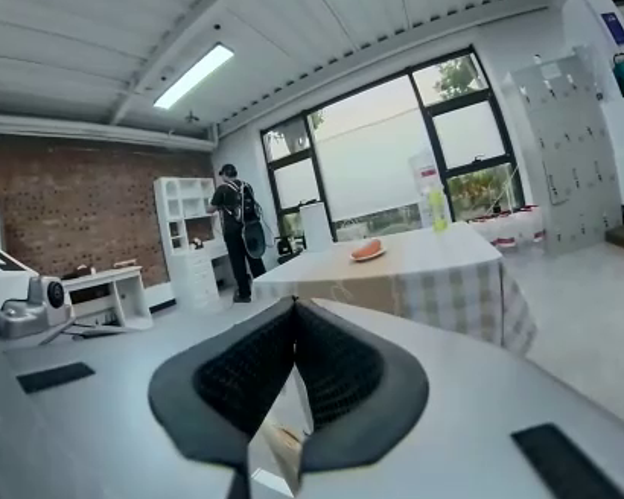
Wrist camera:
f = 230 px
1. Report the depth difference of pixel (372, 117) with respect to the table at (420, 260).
~213 centimetres.
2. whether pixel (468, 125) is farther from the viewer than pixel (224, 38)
Yes.
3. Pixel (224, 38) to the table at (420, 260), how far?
~257 centimetres.
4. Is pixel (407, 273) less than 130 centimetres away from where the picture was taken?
Yes.
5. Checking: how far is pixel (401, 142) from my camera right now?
~272 centimetres.
